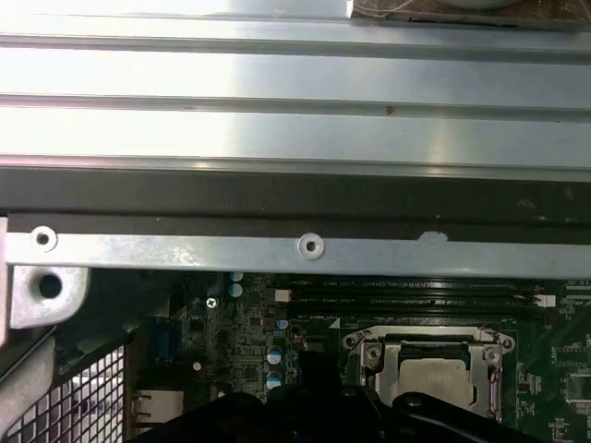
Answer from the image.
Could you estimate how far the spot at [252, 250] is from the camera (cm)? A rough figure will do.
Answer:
7 centimetres
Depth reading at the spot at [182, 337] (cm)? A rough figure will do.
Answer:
21 centimetres
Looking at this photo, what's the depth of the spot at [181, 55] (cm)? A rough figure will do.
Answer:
24 centimetres
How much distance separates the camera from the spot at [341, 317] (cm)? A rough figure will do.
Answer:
22 centimetres
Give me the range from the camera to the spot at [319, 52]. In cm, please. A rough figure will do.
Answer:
24 centimetres
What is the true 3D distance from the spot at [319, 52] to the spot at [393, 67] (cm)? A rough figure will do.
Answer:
5 centimetres
